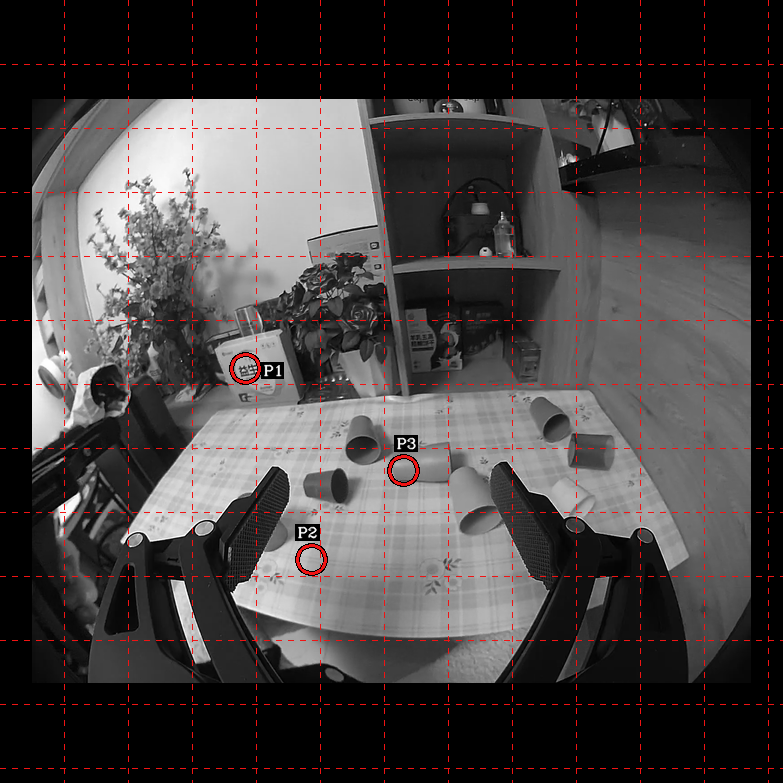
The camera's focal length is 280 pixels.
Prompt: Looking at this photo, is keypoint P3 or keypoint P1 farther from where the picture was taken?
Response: Keypoint P1.

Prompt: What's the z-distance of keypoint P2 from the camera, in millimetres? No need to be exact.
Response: Around 384 mm.

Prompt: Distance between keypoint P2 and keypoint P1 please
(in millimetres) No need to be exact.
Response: Around 684 mm.

